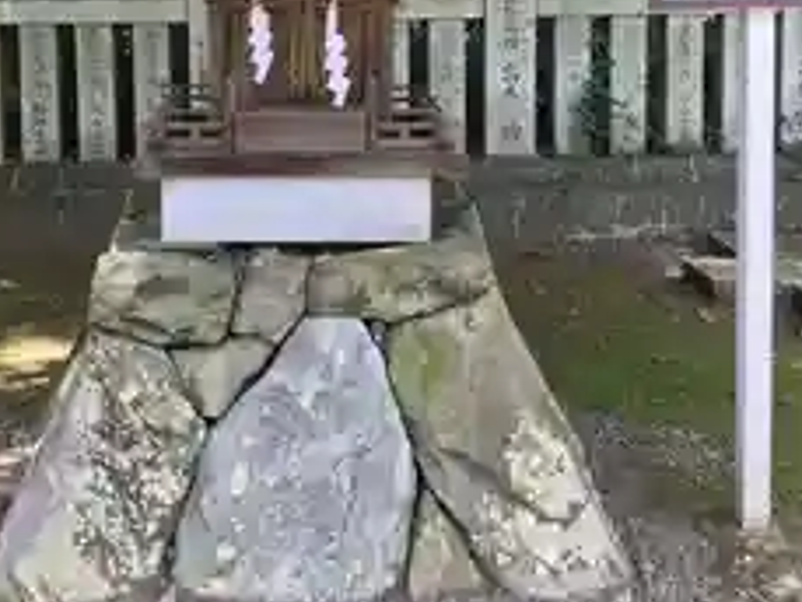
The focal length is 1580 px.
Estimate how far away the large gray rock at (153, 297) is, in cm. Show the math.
Edge pixels: (89, 294), (234, 297)
Actual span ≈ 35.3 cm
Span in the image = √((234 - 89)² + (297 - 294)²) = 145 px
Distance from the camera = focal length × actual span / span in the image = 1580 × 35.3 / 145 = 384.6 cm
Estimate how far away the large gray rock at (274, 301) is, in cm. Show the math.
Edge pixels: (281, 250), (263, 340)
Actual span ≈ 22.4 cm
Span in the image = √((281 - 263)² + (340 - 250)²) = 92 px
Distance from the camera = focal length × actual span / span in the image = 1580 × 22.4 / 92 = 384.7 cm
